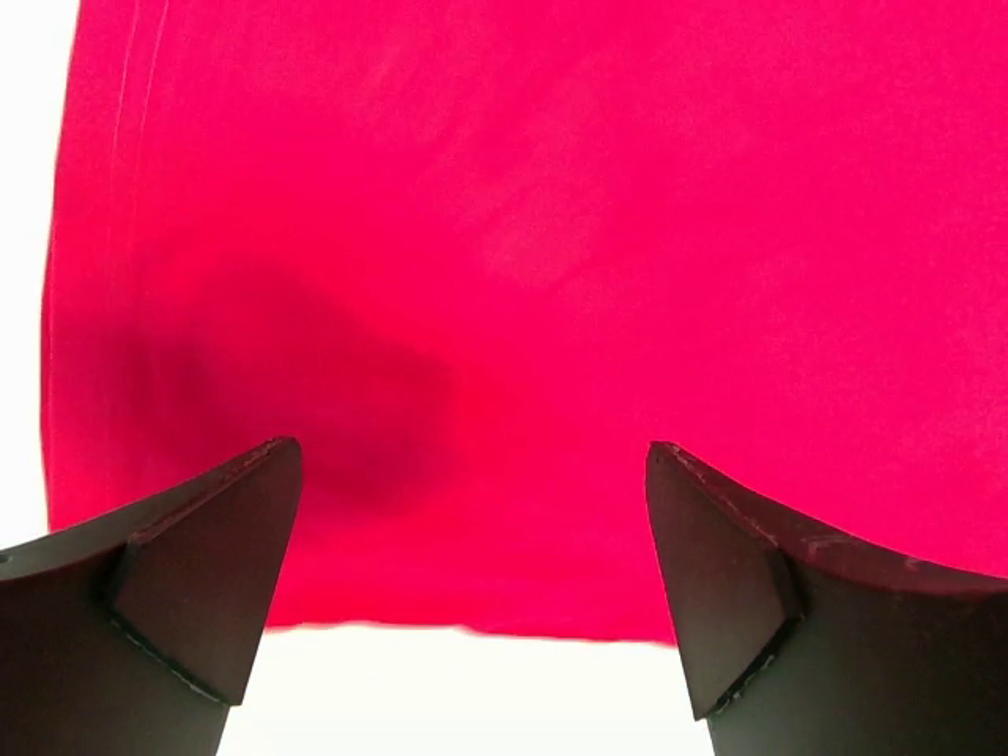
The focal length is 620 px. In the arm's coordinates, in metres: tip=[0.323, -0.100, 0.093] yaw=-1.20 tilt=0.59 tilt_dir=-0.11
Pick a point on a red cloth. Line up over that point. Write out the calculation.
Red cloth: at (470, 244)
Going straight down, the gripper lands at: (408, 347)
Error right in the image ~ 0.023 m
Error up in the image ~ 0.036 m
Image right, in the arm's axes = (cos(yaw), sin(yaw)) = (cos(-1.20), sin(-1.20)) = (0.362, -0.932)
Image up, in the arm's axes = (-sin(yaw), cos(yaw)) = (0.932, 0.362)
Move = error right * image right + error up * image up = 0.023 * (0.362, -0.932) + 0.036 * (0.932, 0.362) = (0.042, -0.008) m
Goal = tip + move = (0.323, -0.100) + (0.042, -0.008) = (0.365, -0.108) m
Distance to move = sqrt(0.042**2 + (-0.008)**2) = 0.043 m
Lined up to begin with (within 0.02 m)? 0.043 >= 0.02, so no
